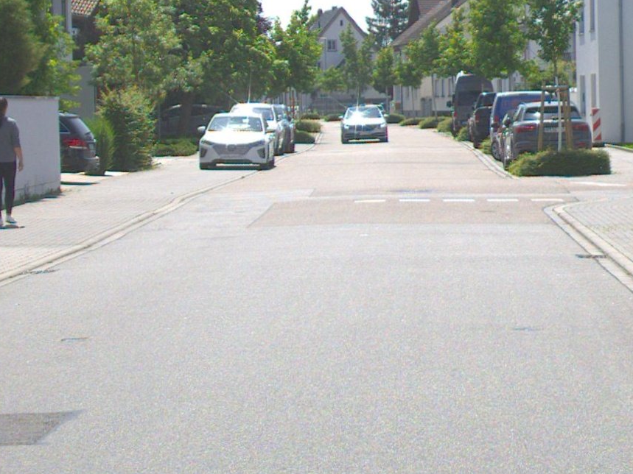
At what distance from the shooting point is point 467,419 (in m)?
12.7

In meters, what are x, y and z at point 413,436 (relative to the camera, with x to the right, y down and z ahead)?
(0.46, 0.95, 12.08)

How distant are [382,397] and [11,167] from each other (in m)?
21.8

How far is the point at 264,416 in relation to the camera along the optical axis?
12.8m

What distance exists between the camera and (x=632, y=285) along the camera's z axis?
2269cm

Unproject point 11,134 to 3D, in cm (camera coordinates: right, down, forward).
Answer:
(-418, -140, 3489)

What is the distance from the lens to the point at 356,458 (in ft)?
36.9

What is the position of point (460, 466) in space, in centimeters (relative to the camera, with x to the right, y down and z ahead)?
(63, 100, 1111)

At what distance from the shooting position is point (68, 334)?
18354 mm

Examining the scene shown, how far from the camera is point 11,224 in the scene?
3589 centimetres

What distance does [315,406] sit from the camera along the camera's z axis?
1328 cm

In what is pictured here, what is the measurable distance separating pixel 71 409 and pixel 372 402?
5.25 ft

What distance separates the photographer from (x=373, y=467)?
36.1 ft

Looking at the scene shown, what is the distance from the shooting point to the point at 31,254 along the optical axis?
1146 inches
